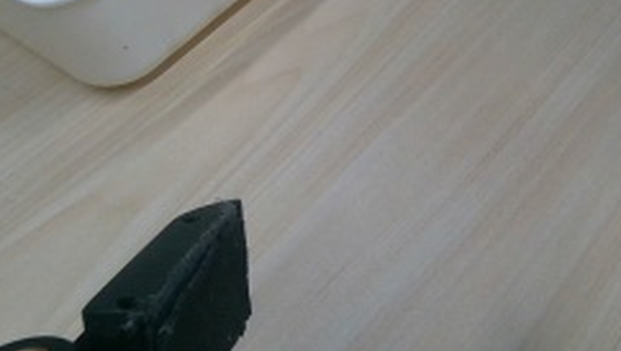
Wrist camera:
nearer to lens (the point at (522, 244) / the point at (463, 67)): The point at (522, 244).
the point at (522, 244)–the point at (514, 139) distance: 4 centimetres.
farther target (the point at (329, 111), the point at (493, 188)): The point at (329, 111).
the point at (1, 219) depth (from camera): 22 centimetres.
